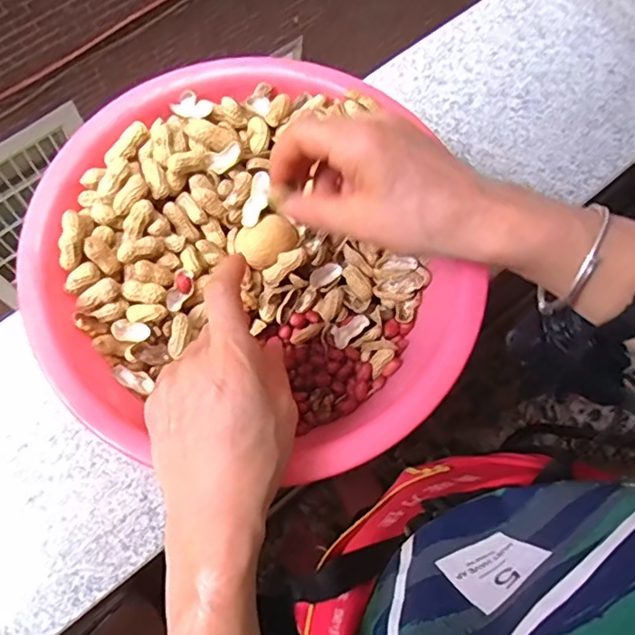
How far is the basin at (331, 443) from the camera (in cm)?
36.6
